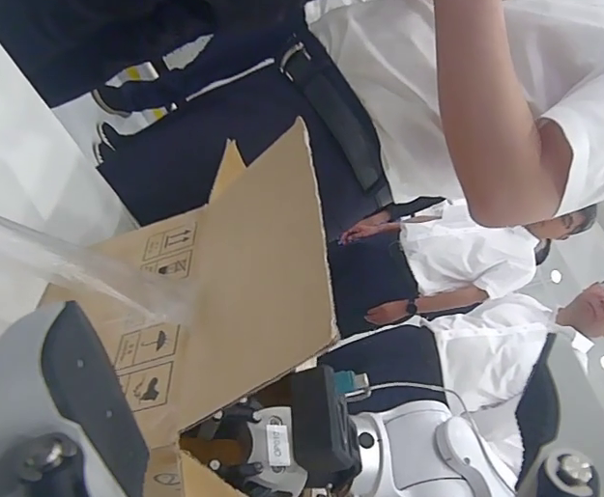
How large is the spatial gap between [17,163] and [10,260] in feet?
0.35

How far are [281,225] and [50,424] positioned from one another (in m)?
0.24

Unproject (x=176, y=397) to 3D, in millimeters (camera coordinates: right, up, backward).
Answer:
(-75, -88, -267)

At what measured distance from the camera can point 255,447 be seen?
13.73 inches

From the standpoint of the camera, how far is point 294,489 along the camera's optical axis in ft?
1.14

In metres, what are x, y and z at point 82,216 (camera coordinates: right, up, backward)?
(-0.242, 0.035, -0.520)

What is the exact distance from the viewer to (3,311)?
37.1 centimetres

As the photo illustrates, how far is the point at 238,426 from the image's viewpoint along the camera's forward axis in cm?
36.2

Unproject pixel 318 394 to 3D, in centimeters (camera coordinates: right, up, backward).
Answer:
(1.2, -9.8, -30.3)

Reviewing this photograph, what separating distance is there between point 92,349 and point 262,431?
27.9 cm

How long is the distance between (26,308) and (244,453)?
0.23m

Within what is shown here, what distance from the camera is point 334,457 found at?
283 mm

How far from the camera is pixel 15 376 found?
0.08 metres

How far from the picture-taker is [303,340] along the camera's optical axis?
233 millimetres

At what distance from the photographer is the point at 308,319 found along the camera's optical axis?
24.0cm

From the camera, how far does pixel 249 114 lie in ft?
2.26
